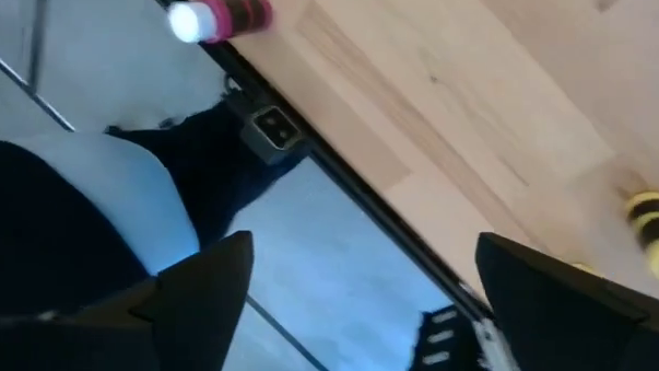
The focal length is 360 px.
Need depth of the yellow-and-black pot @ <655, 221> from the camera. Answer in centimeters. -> 25.0 centimeters
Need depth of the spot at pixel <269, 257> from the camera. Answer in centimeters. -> 186.1 centimeters
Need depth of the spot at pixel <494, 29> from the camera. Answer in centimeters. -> 27.0 centimeters
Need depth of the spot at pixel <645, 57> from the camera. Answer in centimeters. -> 24.2 centimeters
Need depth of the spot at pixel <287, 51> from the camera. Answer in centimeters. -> 35.0 centimeters
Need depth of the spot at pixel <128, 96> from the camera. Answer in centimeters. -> 167.9 centimeters
